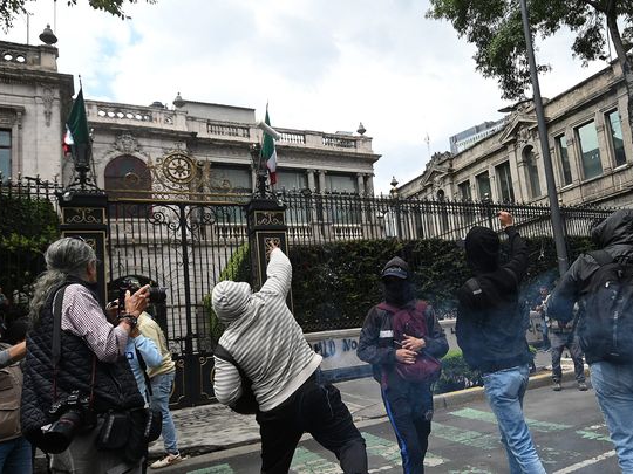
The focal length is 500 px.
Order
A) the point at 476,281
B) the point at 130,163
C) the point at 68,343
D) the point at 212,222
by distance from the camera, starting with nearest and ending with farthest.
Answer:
the point at 68,343 < the point at 476,281 < the point at 212,222 < the point at 130,163

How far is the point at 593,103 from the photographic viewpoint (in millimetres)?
21487

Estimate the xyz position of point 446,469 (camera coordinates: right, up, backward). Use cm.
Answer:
(120, -215, -451)

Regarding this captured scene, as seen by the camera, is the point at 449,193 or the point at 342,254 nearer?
the point at 342,254

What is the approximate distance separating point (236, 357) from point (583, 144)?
2409 centimetres

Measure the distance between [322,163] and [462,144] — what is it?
140 ft

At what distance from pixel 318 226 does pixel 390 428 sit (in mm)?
5094

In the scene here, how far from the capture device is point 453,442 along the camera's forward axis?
5.40m

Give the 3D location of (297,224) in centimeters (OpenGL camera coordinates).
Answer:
(-38, 26, -1000)

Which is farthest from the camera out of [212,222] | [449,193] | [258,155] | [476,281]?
[449,193]

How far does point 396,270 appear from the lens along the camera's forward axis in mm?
3604

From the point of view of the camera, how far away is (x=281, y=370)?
9.70 feet

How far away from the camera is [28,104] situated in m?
17.8

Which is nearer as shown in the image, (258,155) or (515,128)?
(258,155)

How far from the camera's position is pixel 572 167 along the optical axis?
2302cm

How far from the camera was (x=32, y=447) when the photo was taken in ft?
12.3

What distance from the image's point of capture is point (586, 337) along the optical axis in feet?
9.35

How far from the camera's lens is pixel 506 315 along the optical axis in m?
3.46

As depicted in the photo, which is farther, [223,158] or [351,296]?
[223,158]

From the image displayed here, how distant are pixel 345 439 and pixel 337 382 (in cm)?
728

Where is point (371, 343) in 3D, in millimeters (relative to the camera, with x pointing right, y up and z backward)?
(411, -799, -3701)

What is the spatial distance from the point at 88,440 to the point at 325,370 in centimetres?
757

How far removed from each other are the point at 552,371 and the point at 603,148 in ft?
55.5
